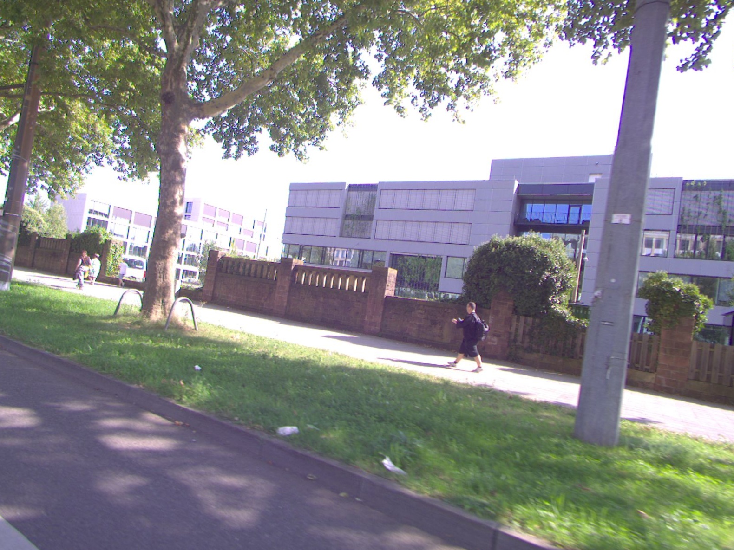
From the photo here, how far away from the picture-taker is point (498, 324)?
1486 cm

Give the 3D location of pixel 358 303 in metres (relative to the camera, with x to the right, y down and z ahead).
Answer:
(-0.33, 1.09, 17.80)

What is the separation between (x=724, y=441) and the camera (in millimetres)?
6969

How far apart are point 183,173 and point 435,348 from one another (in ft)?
31.5

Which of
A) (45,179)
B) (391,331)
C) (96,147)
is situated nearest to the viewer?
(391,331)

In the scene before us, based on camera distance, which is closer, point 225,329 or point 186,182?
point 186,182

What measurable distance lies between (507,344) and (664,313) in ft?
14.1

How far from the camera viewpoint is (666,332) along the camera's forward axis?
493 inches

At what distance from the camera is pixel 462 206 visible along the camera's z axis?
52586 mm

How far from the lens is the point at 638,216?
5809 millimetres

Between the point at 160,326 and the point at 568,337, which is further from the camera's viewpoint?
the point at 568,337

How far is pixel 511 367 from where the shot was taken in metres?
13.2

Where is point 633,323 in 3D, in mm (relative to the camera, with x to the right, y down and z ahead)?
(3370, 590, 5815)

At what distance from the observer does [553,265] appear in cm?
1411

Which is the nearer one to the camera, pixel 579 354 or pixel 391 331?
pixel 579 354

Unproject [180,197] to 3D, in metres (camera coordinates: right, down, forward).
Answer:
(-4.25, -1.71, 10.47)

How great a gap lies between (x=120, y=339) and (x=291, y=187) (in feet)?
198

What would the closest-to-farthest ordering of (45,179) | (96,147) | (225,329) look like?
(225,329)
(96,147)
(45,179)

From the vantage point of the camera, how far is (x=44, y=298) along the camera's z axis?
13100mm

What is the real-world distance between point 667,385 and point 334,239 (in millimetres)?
50880

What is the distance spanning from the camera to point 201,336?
9912mm

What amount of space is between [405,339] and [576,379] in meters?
5.89

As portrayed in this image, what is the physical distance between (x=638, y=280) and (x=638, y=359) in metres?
8.35
